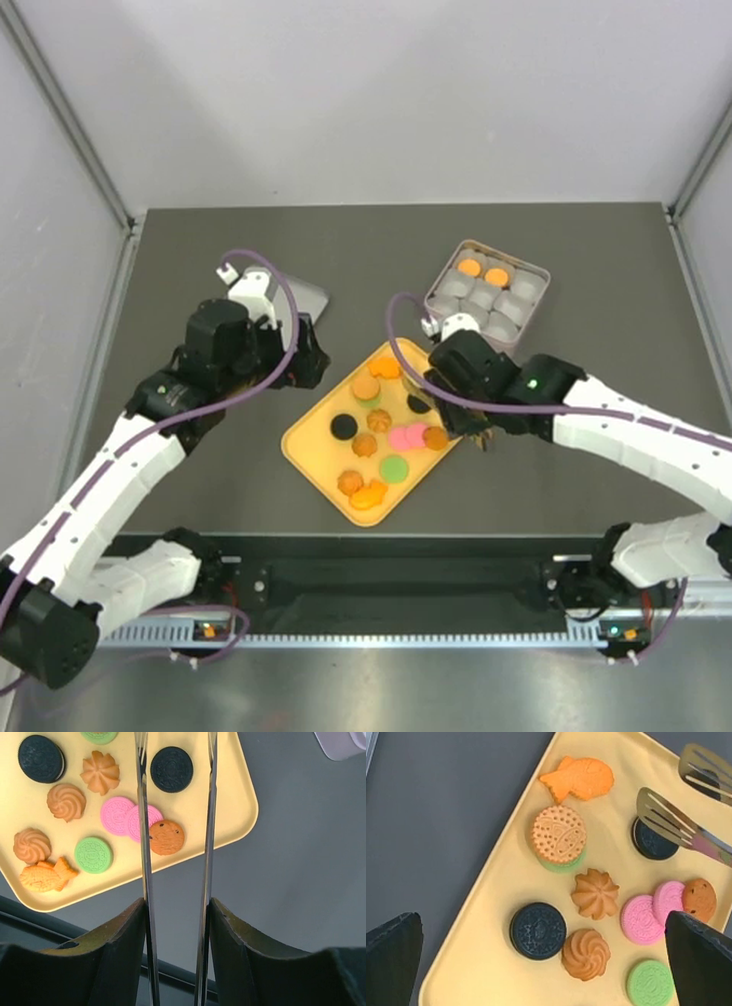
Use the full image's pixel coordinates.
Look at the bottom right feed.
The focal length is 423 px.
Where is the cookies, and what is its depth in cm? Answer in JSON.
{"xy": [598, 894], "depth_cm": 35.0}
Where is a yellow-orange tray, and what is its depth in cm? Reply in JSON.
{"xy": [472, 981], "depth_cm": 32.4}
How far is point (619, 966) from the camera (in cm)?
36.1
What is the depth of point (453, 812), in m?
0.334
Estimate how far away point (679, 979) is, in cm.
13.4
